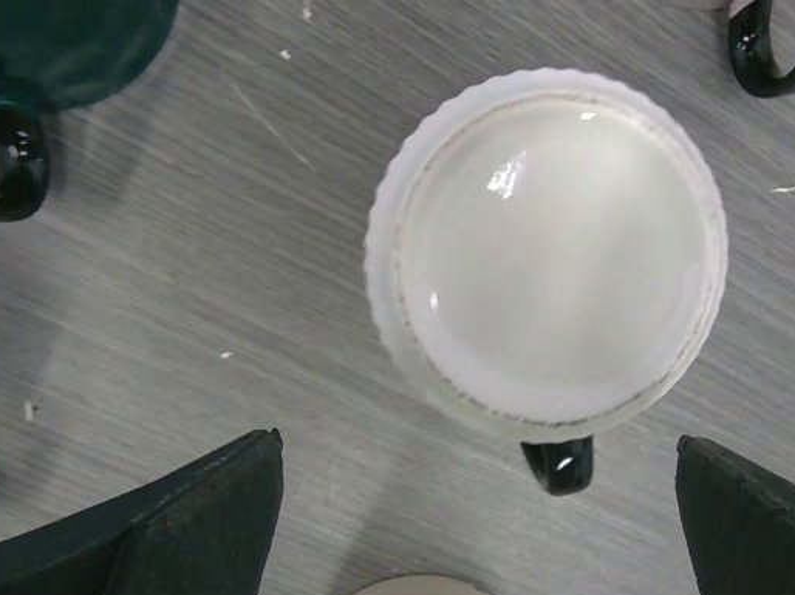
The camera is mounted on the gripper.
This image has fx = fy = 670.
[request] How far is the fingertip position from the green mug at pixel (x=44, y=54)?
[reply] 14.7 cm
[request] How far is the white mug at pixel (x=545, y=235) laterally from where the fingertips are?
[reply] right by 1.5 cm
